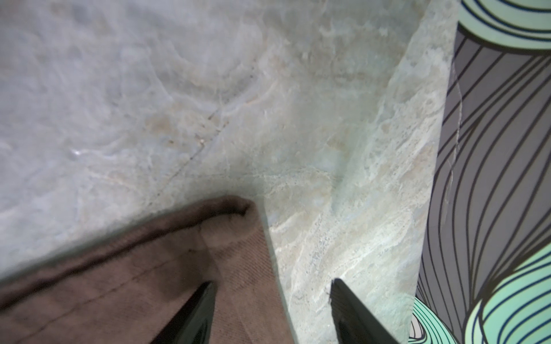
Measured from the fingertips, the brown cloth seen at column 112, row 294 is 65 millimetres away.
